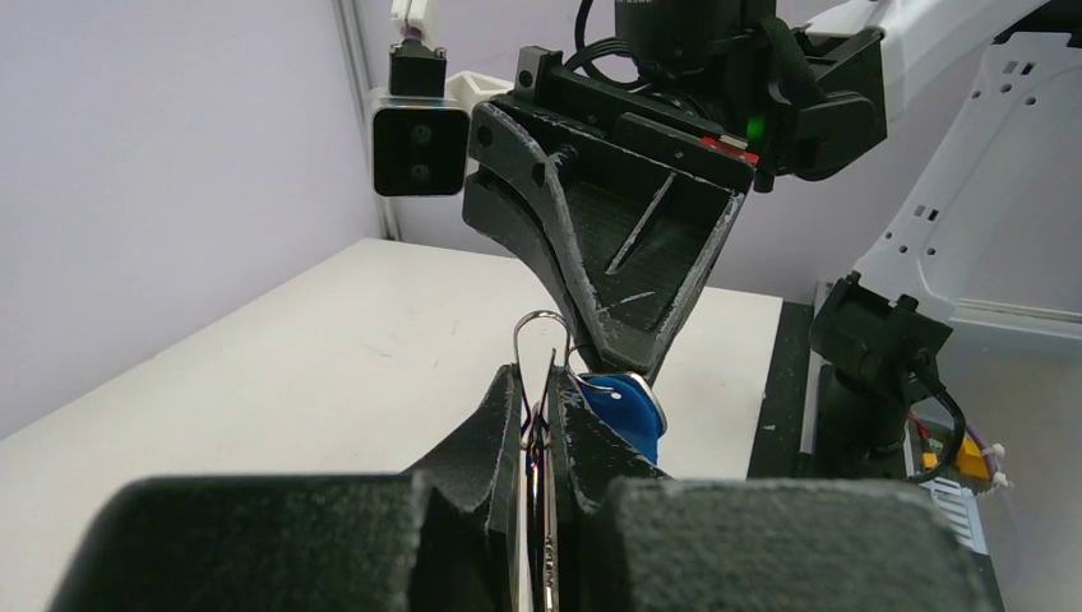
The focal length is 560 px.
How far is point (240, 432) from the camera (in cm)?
54.8
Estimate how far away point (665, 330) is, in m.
0.145
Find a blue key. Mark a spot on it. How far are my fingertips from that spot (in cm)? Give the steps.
Where the fingertips would meet: pixel (542, 380), depth ≈ 14.9 cm
Blue key: pixel (625, 407), depth ≈ 13.3 cm
Forward = object depth - fingertip depth = 13.3 - 14.9 = -1.6 cm
Right of the fingertips ≈ 2.0 cm
Down from the fingertips ≈ 0.4 cm
Total distance = √(forward² + right² + down²) = √((-1.6)² + 2.0² + 0.4²) = 2.6 cm
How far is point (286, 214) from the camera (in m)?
0.821
